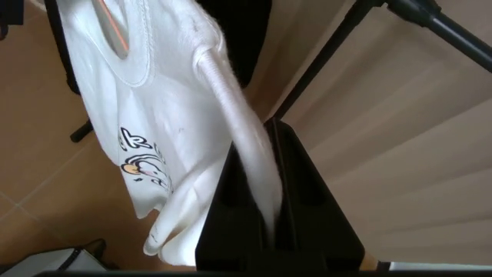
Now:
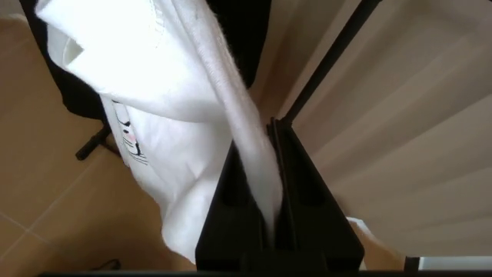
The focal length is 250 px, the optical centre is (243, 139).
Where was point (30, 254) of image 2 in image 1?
[18, 228]
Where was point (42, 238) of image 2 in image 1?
[31, 214]
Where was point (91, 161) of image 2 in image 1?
[85, 145]
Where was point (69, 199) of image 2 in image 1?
[61, 178]
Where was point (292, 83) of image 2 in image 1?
[286, 85]
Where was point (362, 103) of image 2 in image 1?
[348, 110]
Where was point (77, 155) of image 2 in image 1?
[71, 136]
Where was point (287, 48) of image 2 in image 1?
[283, 52]
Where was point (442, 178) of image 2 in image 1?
[416, 186]
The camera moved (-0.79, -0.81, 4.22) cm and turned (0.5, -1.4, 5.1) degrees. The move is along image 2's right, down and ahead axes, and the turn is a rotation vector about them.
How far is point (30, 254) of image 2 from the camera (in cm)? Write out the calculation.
Match in image 1: (18, 228)
Lens distortion: small
Without the rotation = (18, 228) rotated by (-0.5, 1.4, -5.1) degrees = (37, 248)
Parallax in x = 37 − 30 = 7 px, too small to triangulate
Estimated depth ≈ 98.5 cm
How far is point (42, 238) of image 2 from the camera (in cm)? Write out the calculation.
Match in image 1: (31, 214)
Lens distortion: small
Without the rotation = (31, 214) rotated by (-0.5, 1.4, -5.1) degrees = (48, 233)
Parallax in x = 48 − 42 = 6 px, too small to triangulate
Estimated depth ≈ 101.9 cm
